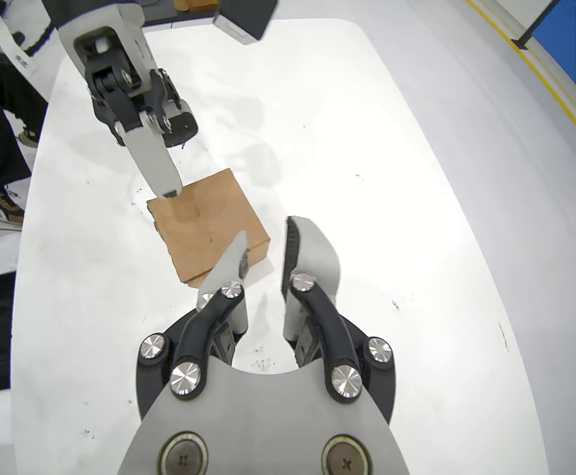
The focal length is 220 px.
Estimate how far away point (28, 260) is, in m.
0.251
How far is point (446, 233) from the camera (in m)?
0.280
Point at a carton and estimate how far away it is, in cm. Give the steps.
Pixel: (210, 229)
Edge pixels: (167, 247), (253, 210)
Size in the image = √((253 − 167)² + (247 − 210)²) = 94 px
Real size ≈ 7.7 cm
Distance from the camera = focal length × real size ÷ size in the image = 220 × 7.7 ÷ 94 = 18.0 cm
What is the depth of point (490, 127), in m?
1.219
